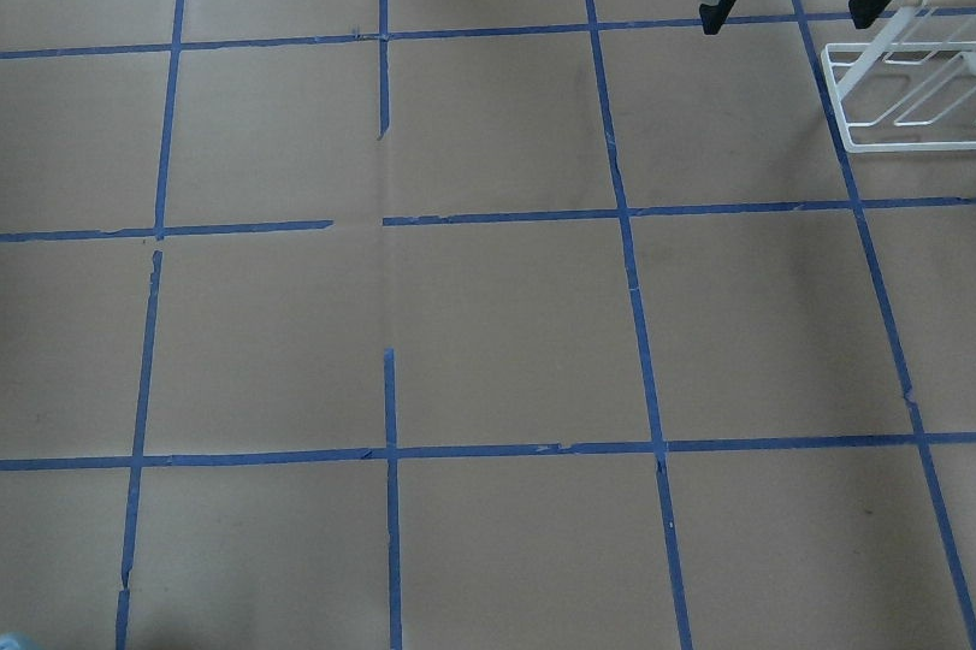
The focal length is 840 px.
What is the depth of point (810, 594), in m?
0.719
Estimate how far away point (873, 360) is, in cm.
79.8
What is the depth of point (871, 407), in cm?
77.7
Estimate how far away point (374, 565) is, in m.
0.744
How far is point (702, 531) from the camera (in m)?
0.743
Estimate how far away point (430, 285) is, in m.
0.851
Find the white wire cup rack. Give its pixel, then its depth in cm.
(962, 77), 90.4 cm
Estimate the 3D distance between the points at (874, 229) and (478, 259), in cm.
40.0
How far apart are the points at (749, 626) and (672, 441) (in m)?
0.161
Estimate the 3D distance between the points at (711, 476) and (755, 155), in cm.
34.6
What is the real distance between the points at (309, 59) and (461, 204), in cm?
25.6
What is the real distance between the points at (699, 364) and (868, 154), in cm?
30.2
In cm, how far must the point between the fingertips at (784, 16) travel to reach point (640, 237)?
37.3
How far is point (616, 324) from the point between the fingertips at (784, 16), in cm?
37.9
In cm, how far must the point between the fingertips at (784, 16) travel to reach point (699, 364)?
39.1
